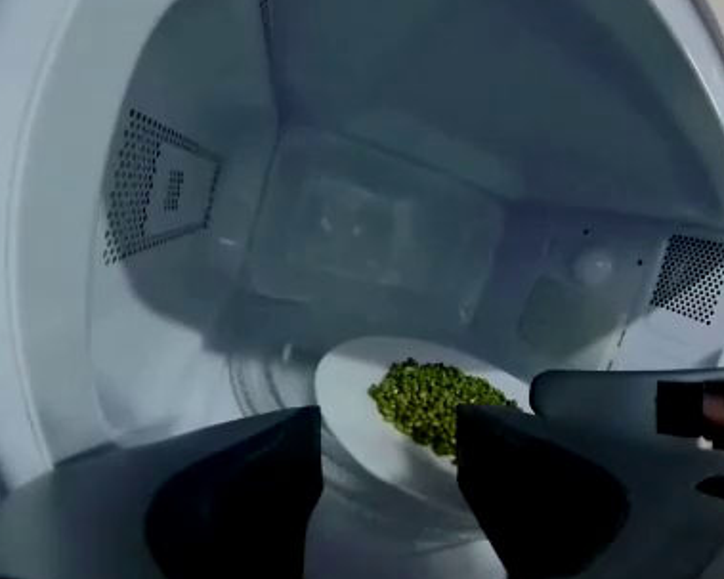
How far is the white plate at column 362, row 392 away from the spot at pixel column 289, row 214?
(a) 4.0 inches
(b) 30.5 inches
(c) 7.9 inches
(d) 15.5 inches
c
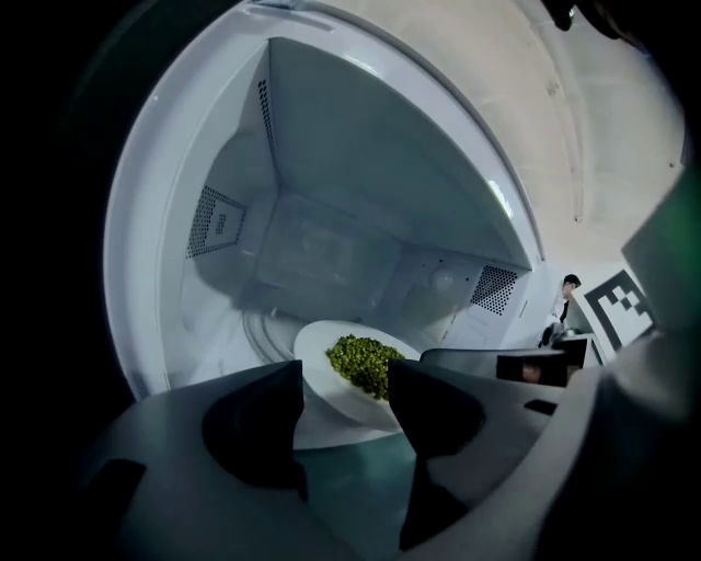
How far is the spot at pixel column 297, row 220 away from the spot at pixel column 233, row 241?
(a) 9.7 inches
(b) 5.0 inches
b
